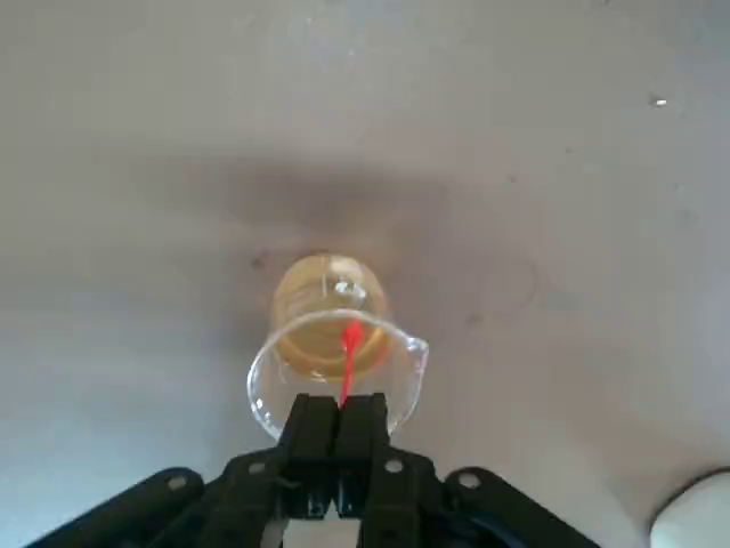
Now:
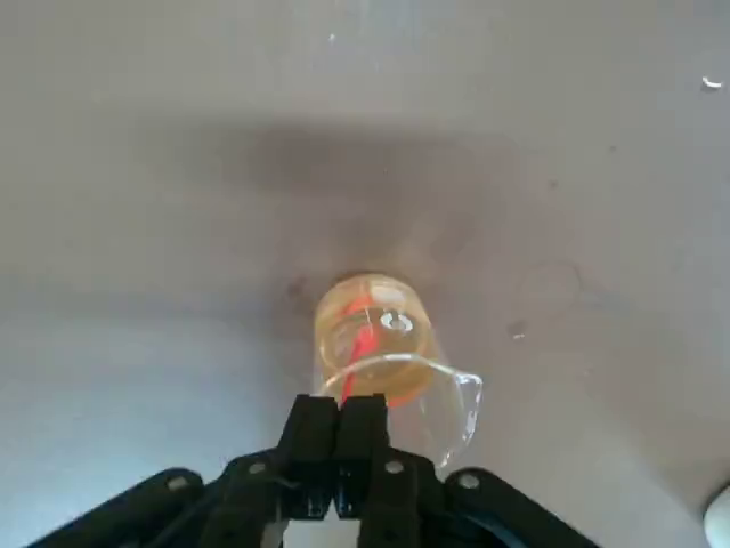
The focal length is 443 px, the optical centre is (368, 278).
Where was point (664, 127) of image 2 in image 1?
[615, 134]
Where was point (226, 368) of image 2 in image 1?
[182, 340]
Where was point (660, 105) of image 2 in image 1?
[612, 113]
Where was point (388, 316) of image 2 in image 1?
[343, 284]
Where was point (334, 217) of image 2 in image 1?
[301, 193]
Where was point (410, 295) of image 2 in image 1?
[368, 273]
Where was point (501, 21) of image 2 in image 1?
[467, 19]
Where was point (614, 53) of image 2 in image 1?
[570, 59]
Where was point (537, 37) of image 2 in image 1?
[501, 37]
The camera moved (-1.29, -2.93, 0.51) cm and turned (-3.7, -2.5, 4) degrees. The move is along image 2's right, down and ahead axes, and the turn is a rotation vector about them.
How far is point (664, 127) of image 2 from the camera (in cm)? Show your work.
Match in image 1: (615, 134)
Lens distortion: small
Corrected for the turn = (615, 134) rotated by (3.7, 2.5, -4) degrees = (635, 79)
Disparity in y = 79 - 127 = -48 px
Pixels from centre = 79 - 278 = -199 px
Depth = (focal length · move down - pixels from centre · move ahead) / disparity = (443 · (-2.93) - (-199) · 0.51) / (-48) = (-1297.99 - (-101.49)) / (-48) = -1196.5 / (-48) = 24.9 cm
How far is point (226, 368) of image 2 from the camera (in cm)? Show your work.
Match in image 1: (182, 340)
Lens distortion: small
Corrected for the turn = (182, 340) rotated by (3.7, 2.5, -4) degrees = (209, 322)
Disparity in y = 322 - 368 = -46 px
Pixels from centre = 322 - 278 = 44 px
Depth = (focal length · move down - pixels from centre · move ahead) / disparity = (443 · (-2.93) - 44 · 0.51) / (-46) = (-1297.99 - 22.44) / (-46) = -1320.43 / (-46) = 28.7 cm
